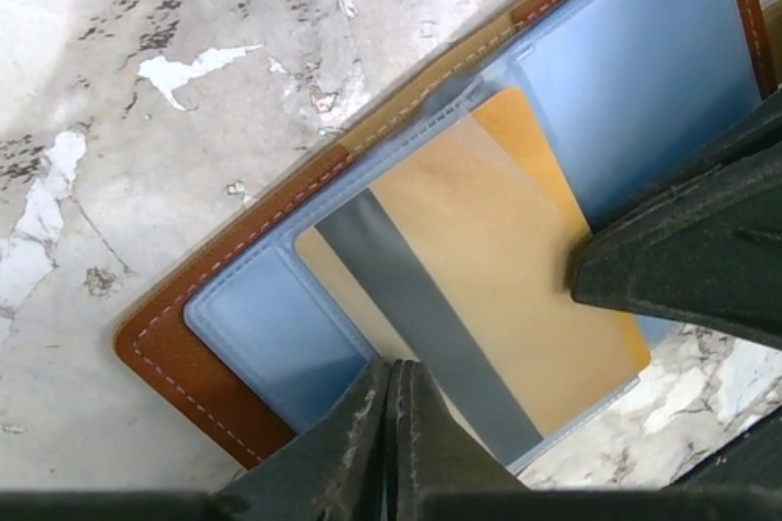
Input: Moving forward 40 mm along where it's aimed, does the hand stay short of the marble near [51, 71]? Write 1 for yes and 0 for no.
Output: 0
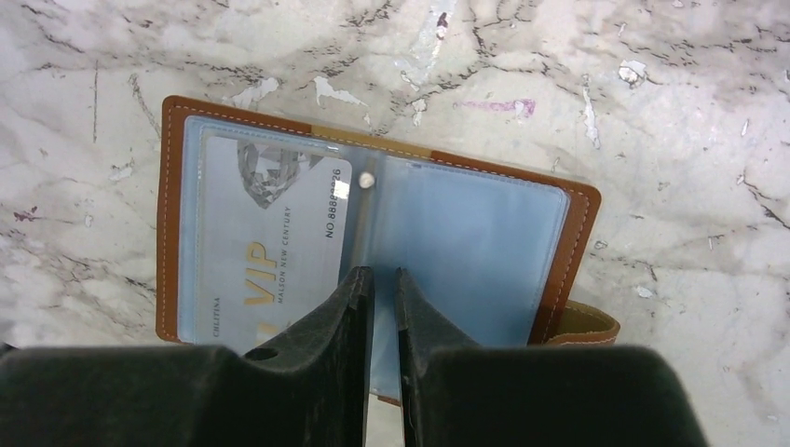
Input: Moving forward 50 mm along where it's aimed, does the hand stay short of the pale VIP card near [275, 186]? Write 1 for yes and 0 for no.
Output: 0
